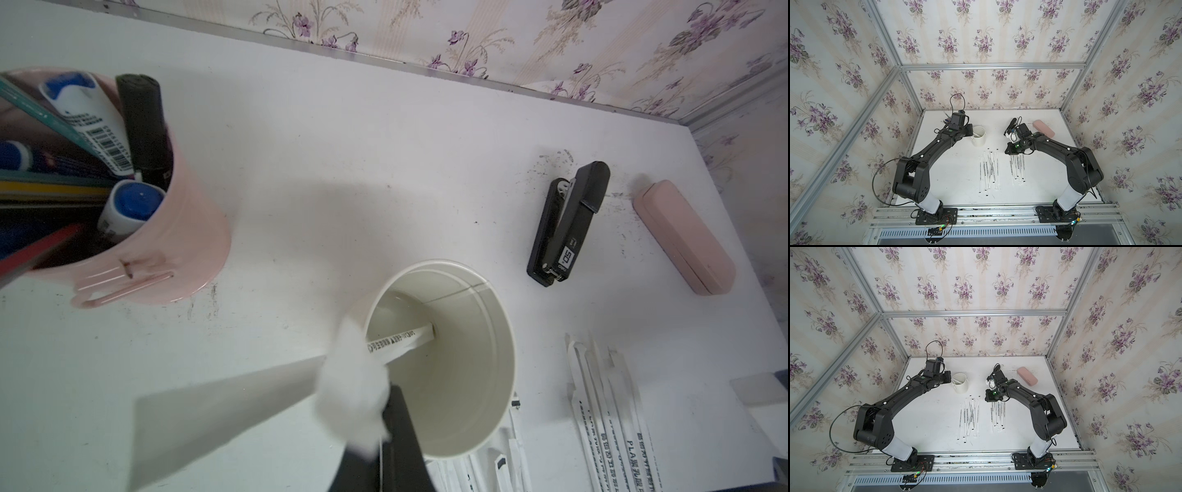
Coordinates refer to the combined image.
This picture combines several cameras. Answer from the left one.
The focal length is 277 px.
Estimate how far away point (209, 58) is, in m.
0.28
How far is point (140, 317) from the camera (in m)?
0.21
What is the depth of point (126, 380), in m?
0.19
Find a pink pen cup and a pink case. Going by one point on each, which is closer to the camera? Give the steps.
Pink pen cup: pixel (188, 234), depth ≈ 15.9 cm
Pink case: pixel (682, 243), depth ≈ 38.9 cm
Compare the depths: 15.9 < 38.9
Closer: pink pen cup
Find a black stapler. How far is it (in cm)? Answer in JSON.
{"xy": [567, 222], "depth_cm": 31.2}
